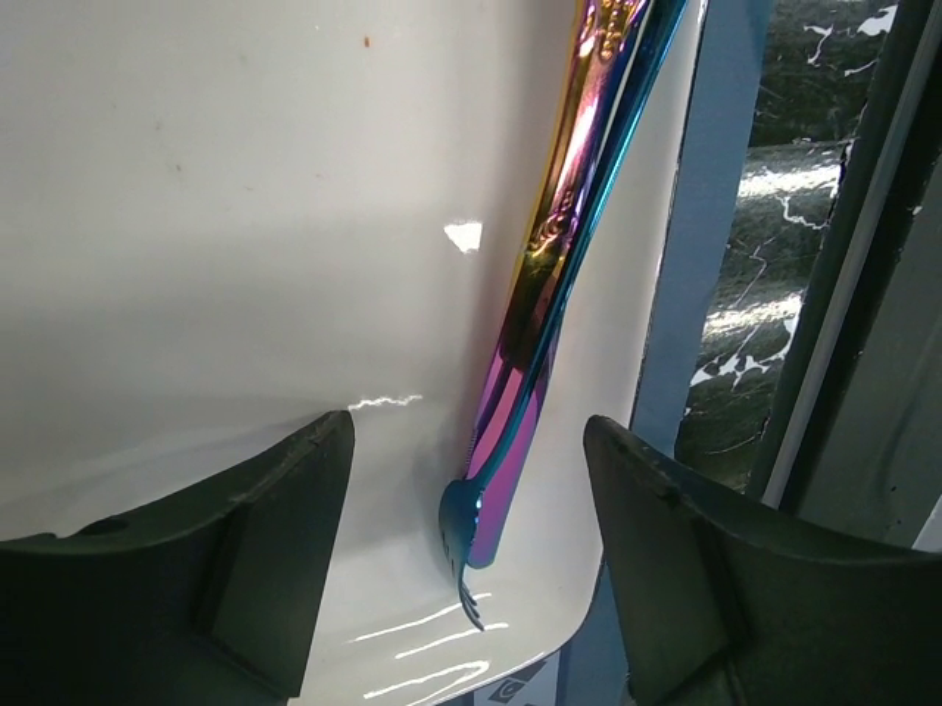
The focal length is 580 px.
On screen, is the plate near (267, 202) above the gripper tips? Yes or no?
yes
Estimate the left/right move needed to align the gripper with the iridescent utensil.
right by 0.026 m
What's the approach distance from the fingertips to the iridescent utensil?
roughly 0.029 m
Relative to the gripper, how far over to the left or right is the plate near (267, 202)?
left by 0.040 m
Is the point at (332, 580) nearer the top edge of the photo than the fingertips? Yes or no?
no
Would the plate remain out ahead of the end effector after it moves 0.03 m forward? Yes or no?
no
